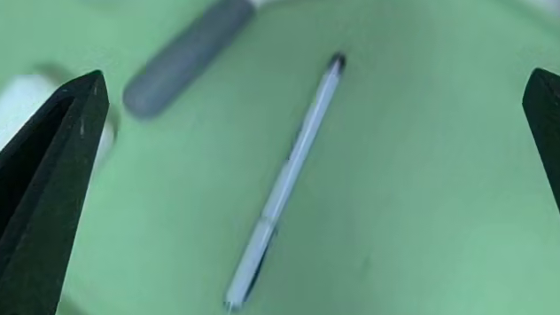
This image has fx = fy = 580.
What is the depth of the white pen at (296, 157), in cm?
29.3
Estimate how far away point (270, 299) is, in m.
0.288
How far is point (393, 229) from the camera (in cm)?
28.6
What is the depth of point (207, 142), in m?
0.303
